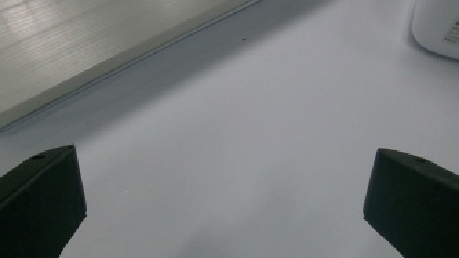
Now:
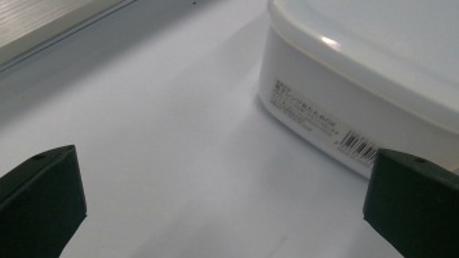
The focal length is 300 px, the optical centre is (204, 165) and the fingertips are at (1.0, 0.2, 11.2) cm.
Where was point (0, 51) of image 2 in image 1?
[70, 81]
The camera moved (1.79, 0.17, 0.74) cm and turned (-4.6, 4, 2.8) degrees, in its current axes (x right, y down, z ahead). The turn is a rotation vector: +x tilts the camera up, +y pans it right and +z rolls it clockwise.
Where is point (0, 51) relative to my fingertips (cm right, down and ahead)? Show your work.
In image 1: (70, 81)
Lens distortion: small
With the camera's turn undone = (70, 81) rotated by (4.6, -4, -2.8) degrees = (35, 58)
Parallax in x = 35 - 0 = 35 px
Pixels from centre = 35 - 204 = -169 px
Depth = (focal length * move right - pixels from centre * move ahead) / parallax = (300 * 1.79 - (-169) * 0.74) / 35 = (537 - (-125.06)) / 35 = 662.06 / 35 = 18.9 cm
Right of the camera ≈ -13.0 cm
Down from the camera ≈ -7.3 cm
From the fingertips = (right, down, depth) - fingertips = (-13.0, -7.3, 18.9) - (1.0, 0.2, 11.2) = (-14.0, -7.5, 7.7) cm
Between the fingers? no
